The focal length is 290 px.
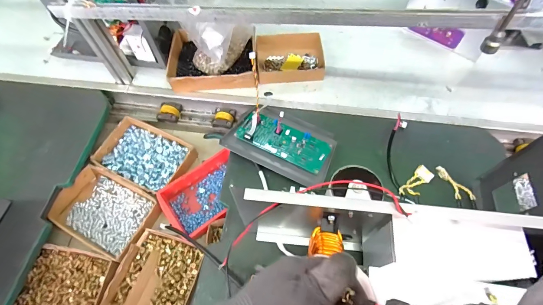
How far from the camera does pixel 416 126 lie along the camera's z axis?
696 millimetres

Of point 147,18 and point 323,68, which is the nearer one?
point 147,18

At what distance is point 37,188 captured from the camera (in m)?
0.67

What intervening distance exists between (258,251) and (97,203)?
0.42 metres

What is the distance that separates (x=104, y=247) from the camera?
64.0 centimetres

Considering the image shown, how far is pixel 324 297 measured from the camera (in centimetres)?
19.9

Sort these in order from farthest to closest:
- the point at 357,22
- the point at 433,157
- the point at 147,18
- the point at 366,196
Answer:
1. the point at 433,157
2. the point at 147,18
3. the point at 357,22
4. the point at 366,196

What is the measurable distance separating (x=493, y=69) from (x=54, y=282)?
1.17 metres

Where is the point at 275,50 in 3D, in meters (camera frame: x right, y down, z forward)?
(0.010, -0.284, 0.803)

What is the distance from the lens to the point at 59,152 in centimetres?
70.8

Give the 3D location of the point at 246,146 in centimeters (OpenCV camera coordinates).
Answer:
(-5.3, -1.4, 63.2)

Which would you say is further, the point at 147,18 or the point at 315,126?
the point at 315,126

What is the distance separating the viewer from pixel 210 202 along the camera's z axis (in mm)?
695

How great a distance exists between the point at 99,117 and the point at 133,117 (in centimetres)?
7.8

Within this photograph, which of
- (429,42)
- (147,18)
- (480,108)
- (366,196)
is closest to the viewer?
(366,196)

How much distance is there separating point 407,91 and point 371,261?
0.46 m

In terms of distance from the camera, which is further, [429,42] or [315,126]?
[429,42]

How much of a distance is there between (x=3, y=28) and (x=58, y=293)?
84.5cm

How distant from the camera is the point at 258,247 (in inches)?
22.02

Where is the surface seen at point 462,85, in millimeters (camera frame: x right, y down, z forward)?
(505, -178, 766)

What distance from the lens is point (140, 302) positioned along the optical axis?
57.5 cm

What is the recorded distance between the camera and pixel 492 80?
764 mm

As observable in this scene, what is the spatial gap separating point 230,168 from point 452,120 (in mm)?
539
